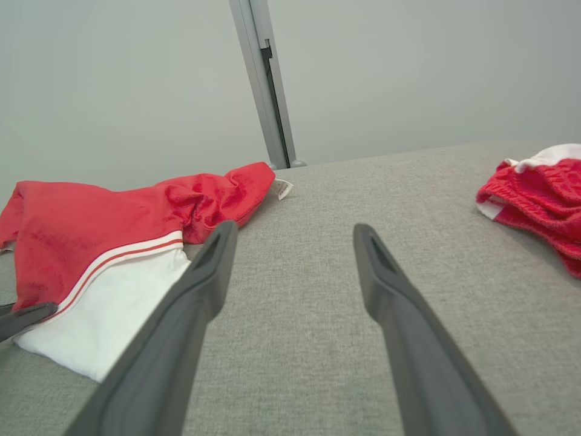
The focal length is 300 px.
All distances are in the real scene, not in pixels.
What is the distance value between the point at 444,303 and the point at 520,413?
0.215ft

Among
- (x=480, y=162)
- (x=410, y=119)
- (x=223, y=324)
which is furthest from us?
(x=410, y=119)

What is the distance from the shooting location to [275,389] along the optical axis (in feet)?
0.53

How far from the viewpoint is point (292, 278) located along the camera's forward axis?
0.733 feet

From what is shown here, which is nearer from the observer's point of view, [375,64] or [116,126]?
[375,64]

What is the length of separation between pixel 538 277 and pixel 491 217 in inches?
2.54

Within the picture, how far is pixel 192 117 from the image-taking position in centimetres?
66.5

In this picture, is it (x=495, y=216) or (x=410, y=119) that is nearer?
(x=495, y=216)

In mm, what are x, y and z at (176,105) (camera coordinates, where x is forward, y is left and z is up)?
(654, 252, 249)

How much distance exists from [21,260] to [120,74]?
53.3cm

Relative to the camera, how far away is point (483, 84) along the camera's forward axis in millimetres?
561

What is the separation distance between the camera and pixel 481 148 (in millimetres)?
360

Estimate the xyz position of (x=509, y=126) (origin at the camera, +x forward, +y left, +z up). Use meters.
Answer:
(0.599, -0.462, 0.194)

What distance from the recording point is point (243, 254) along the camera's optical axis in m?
0.26

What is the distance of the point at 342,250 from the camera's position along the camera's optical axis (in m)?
0.24

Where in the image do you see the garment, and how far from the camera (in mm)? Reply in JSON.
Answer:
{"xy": [89, 236], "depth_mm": 252}

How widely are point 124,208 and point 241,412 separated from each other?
20.4 cm

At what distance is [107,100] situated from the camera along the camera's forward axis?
0.66 metres
